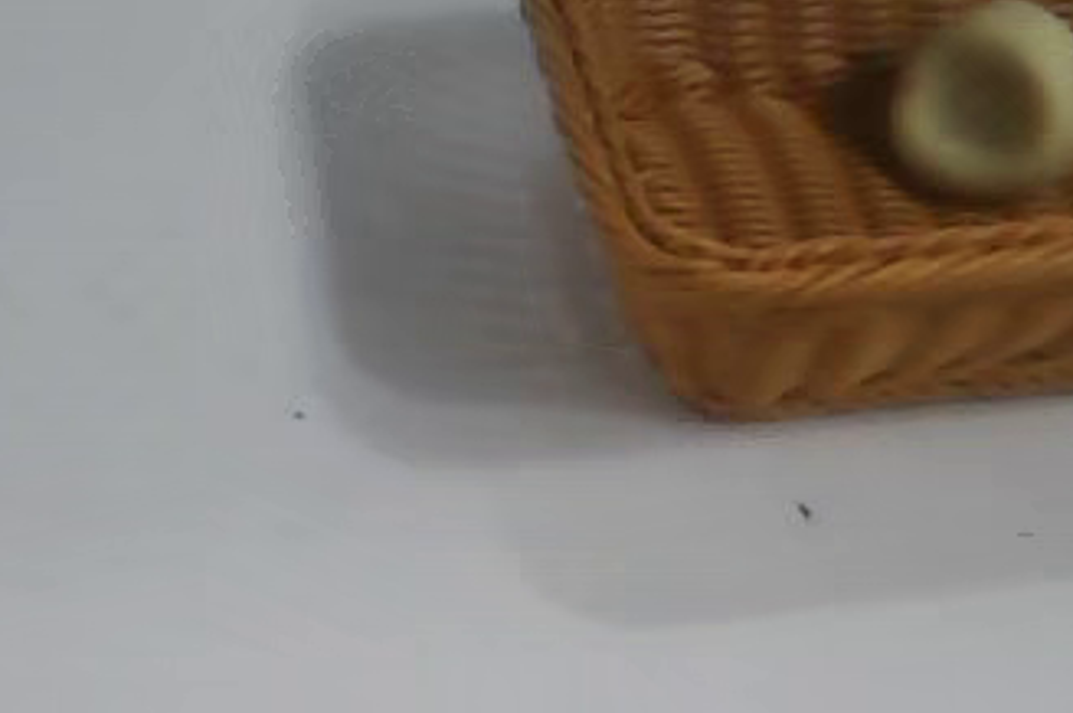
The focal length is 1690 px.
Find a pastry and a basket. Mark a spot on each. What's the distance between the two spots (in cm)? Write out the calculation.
Pastry: at (1002, 96), depth ≈ 46.7 cm
Basket: at (940, 312), depth ≈ 39.5 cm
Difference across the image ≈ 8.0 cm
Depth difference = 46.7 - 39.5 = 7.2 cm
Total distance = √(difference across the image² + depth difference²) = √(8.0² + 7.2²) = 10.8 cm
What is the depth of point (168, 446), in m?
0.448
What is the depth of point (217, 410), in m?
0.456
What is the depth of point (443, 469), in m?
0.442
